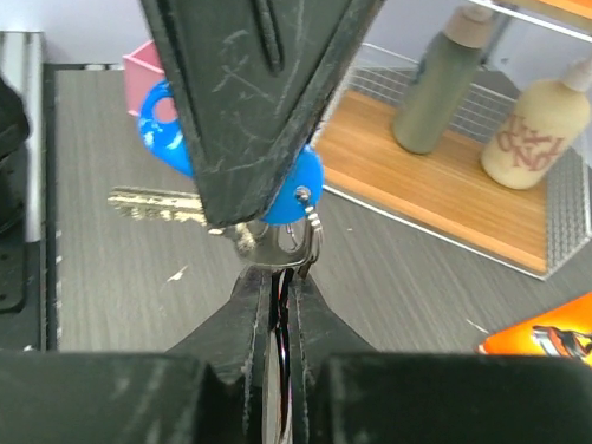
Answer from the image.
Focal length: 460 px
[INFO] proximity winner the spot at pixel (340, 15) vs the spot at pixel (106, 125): The spot at pixel (340, 15)
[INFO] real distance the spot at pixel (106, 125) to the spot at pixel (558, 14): 45 cm
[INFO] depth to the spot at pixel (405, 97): 56 cm
